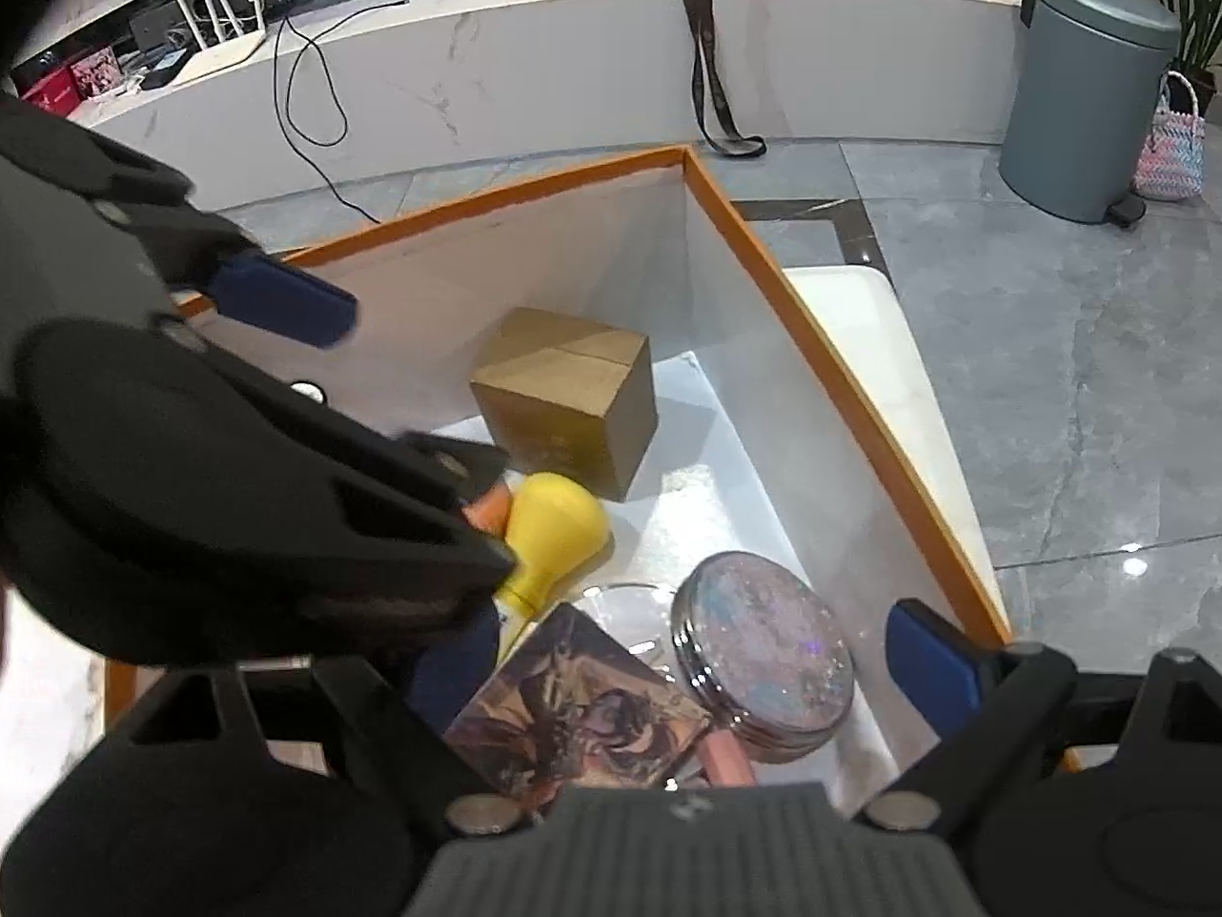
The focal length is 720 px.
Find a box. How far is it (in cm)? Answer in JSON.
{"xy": [560, 388], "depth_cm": 25.4}
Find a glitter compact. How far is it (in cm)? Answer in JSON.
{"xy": [761, 646], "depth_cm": 21.6}
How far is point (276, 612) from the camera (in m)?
0.075
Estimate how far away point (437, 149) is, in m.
1.182
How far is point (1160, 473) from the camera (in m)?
0.770
